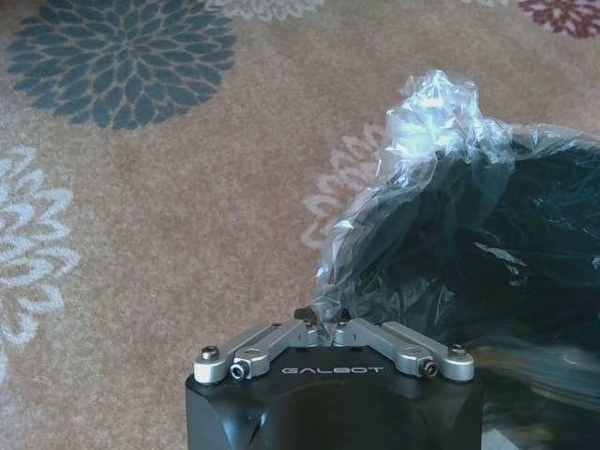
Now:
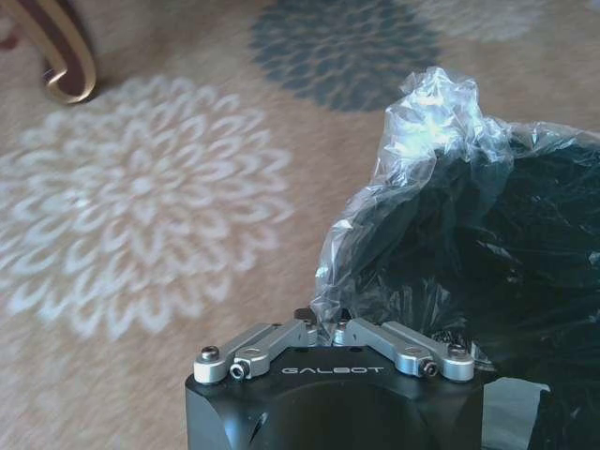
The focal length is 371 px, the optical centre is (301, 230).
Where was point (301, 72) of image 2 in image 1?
[76, 92]
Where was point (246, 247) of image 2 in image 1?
[25, 313]
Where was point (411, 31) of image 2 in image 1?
[200, 22]
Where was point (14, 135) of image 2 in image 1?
out of view
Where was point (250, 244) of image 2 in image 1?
[30, 308]
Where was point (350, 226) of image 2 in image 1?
moved
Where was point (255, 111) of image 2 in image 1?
[23, 148]
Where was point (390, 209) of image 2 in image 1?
moved
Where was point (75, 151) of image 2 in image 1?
out of view
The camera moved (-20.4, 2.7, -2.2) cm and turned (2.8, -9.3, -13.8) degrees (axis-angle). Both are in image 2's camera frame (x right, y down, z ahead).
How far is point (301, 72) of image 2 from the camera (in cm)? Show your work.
Same point in image 1: (76, 92)
Lens distortion: small
Corrected for the turn = (76, 92) rotated by (-2.8, 9.3, 13.8) degrees = (187, 83)
Disparity in x = 187 - 301 = -114 px
Pixels from centre = 187 - 301 = -114 px
Depth = (focal length * move right - pixels from centre * move ahead) / disparity = (371 * (-20.4) - (-114) * (-2.2)) / (-114) = (-7568.4 - 250.8) / (-114) = -7819.2 / (-114) = 68.6 cm
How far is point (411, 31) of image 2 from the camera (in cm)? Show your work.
Same point in image 1: (200, 22)
Lens distortion: small
Corrected for the turn = (200, 22) rotated by (-2.8, 9.3, 13.8) degrees = (311, 39)
Disparity in x = 311 - 411 = -100 px
Pixels from centre = 311 - 301 = 10 px
Depth = (focal length * move right - pixels from centre * move ahead) / disparity = (371 * (-20.4) - 10 * (-2.2)) / (-100) = (-7568.4 - (-22)) / (-100) = -7546.4 / (-100) = 75.5 cm
